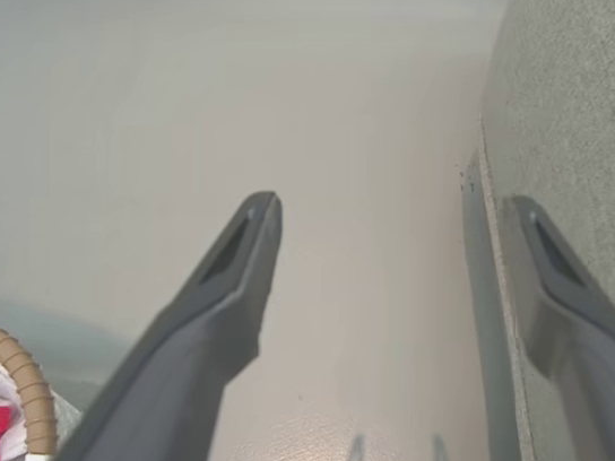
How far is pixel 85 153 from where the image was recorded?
479mm

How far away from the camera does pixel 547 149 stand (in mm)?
208

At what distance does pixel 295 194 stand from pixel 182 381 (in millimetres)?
374

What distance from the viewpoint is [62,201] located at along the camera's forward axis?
1.504ft

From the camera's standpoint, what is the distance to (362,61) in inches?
19.85

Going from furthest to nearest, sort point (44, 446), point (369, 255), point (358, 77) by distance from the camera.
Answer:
1. point (358, 77)
2. point (369, 255)
3. point (44, 446)

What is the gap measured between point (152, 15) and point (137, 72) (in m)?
0.076

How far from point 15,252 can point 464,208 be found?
34.2cm

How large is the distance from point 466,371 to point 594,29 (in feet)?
0.848

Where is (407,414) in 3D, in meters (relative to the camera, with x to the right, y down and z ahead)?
(0.065, 0.118, 0.367)

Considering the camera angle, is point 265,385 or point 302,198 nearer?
point 265,385

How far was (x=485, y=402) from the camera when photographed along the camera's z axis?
0.365 m

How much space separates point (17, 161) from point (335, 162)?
0.262 m

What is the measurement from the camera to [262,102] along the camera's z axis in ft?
1.608

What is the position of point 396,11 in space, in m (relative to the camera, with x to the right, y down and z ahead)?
(0.089, -0.220, 0.532)

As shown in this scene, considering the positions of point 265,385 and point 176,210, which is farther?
point 176,210

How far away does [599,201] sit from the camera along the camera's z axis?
168mm

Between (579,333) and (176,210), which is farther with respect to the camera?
(176,210)

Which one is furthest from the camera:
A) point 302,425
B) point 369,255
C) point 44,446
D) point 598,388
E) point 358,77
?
point 358,77

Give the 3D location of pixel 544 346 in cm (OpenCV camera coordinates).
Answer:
(3.6, 1.8, 8.4)

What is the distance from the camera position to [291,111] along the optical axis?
483 millimetres

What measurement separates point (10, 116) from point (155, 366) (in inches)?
19.68

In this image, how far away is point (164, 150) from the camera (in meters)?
0.474
